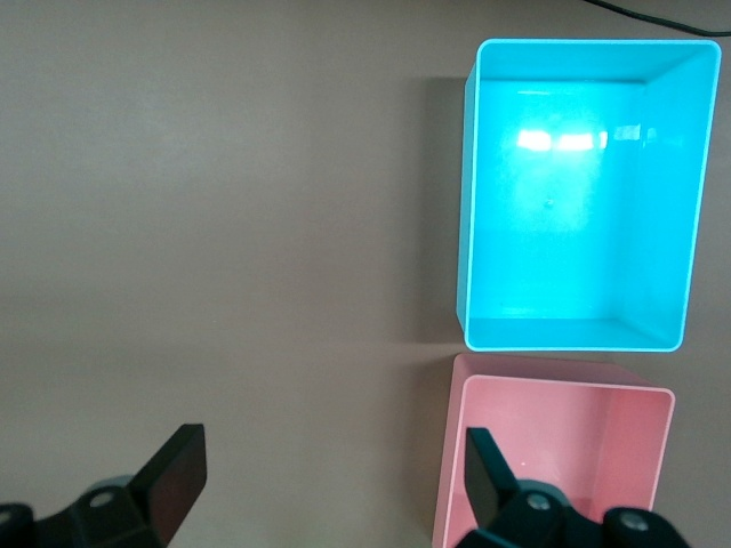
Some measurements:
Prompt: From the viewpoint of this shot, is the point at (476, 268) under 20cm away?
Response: no

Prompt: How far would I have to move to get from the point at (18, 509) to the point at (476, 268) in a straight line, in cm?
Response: 48.4cm

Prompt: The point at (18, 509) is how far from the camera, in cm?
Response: 10.3cm

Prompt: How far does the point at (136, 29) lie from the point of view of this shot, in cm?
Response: 48.5cm

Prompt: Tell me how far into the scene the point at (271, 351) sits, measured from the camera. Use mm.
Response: 548mm

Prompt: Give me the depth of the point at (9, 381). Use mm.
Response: 562mm

